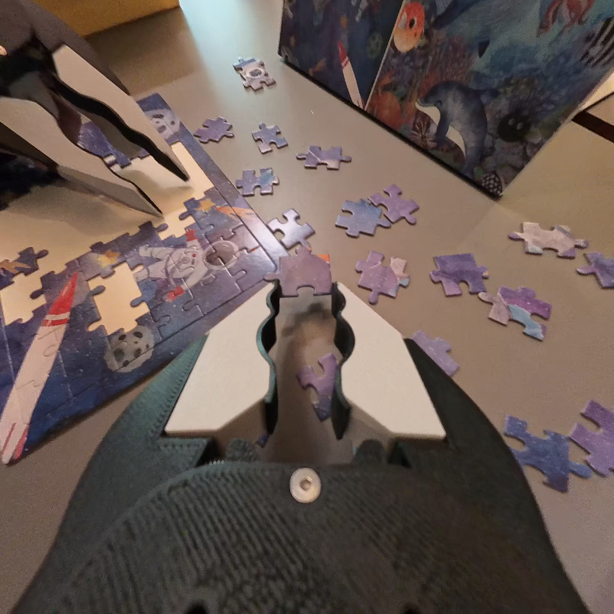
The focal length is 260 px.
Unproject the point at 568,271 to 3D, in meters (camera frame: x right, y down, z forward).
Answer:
(0.180, -0.024, 0.177)

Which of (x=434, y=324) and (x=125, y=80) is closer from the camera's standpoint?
(x=434, y=324)

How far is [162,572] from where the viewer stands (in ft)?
0.13

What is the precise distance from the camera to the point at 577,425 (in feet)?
0.46

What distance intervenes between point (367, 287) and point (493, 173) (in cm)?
13.5

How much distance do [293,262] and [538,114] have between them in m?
0.19

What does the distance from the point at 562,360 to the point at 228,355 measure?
0.19 meters

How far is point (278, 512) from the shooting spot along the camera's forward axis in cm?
4.6

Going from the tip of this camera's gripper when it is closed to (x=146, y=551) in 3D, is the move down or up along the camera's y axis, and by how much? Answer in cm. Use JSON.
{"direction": "down", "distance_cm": 5.4}

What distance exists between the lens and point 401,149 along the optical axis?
236 millimetres

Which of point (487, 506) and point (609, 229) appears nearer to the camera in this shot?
point (487, 506)

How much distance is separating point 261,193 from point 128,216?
11.7 centimetres

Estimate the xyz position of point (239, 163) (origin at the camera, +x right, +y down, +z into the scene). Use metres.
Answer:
(-0.064, -0.135, 0.242)

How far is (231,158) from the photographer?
0.806 ft

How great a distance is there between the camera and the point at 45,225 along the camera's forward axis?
22.6 cm

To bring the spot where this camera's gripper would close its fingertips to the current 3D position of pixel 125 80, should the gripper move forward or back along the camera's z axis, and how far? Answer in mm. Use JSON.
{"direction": "forward", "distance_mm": 160}

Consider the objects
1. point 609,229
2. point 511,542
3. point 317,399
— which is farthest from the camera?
point 609,229

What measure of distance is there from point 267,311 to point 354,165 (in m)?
0.19

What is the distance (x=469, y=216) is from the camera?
0.20 metres

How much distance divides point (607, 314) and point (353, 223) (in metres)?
0.17

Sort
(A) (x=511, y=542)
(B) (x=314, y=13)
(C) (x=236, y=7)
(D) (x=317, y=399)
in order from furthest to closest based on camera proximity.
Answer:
(C) (x=236, y=7) → (B) (x=314, y=13) → (D) (x=317, y=399) → (A) (x=511, y=542)

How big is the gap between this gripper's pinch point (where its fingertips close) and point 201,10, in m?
0.50

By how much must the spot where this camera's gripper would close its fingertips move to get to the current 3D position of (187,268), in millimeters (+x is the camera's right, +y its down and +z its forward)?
(-92, -16, 46)

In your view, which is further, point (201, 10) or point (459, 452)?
point (201, 10)

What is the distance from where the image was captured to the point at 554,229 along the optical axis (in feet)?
0.62

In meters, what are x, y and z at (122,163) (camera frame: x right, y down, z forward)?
(-0.181, -0.141, 0.252)

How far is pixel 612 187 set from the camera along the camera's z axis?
20.2 cm
